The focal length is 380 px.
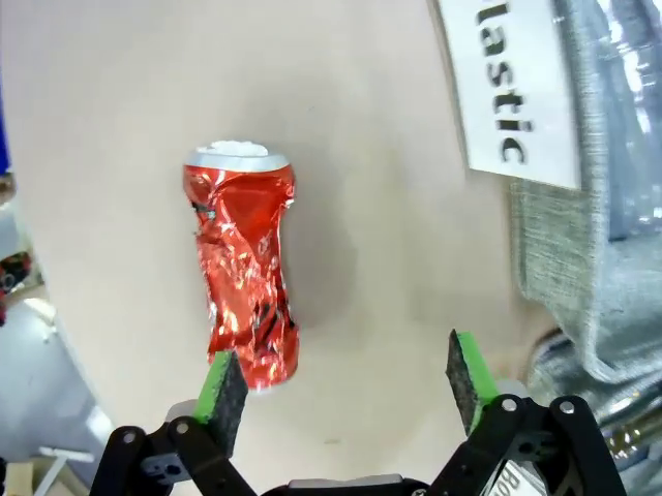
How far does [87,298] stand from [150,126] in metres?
0.133

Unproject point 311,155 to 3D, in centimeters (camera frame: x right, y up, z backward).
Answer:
(-1.1, 5.4, -20.0)

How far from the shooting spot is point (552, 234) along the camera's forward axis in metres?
0.166

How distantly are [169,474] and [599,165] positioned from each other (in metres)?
0.180

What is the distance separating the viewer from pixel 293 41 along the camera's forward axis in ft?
0.592

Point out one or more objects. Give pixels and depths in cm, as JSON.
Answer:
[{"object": "red can", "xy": [245, 295], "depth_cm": 18.2}]

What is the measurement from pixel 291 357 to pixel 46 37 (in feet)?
0.887

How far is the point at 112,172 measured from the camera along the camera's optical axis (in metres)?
0.203

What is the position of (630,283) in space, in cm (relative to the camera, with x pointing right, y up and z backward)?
(19.2, -1.9, -18.6)

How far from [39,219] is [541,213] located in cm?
32.1

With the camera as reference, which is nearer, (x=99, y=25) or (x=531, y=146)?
(x=531, y=146)

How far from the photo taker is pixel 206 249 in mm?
179

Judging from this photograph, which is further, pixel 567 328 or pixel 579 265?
pixel 567 328

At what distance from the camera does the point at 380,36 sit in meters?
0.179

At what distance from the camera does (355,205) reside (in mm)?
208

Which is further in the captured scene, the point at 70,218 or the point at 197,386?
the point at 197,386

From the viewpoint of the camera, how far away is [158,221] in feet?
0.698

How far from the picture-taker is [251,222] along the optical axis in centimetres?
17.3
